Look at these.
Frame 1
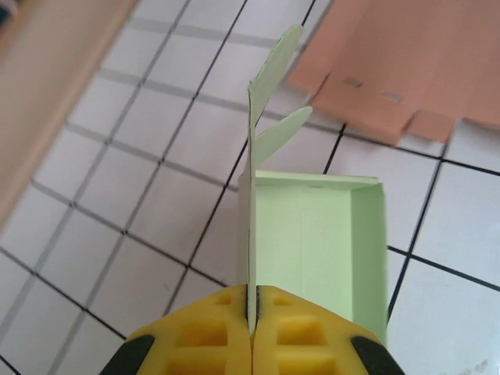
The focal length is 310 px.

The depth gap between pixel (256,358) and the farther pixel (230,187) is 11.8 inches.
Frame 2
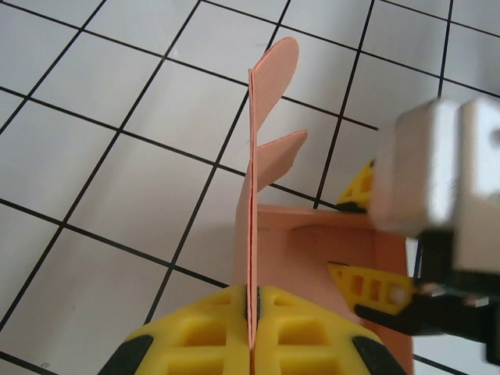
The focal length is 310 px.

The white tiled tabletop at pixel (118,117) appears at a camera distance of 11.9 inches.
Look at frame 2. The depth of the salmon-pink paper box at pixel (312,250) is 9.8 inches.
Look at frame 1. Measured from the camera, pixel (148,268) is 14.0 inches away.
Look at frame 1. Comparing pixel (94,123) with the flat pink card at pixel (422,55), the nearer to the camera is the flat pink card at pixel (422,55).
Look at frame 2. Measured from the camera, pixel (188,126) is 12.0 inches away.
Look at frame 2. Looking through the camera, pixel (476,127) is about 3.4 inches away.
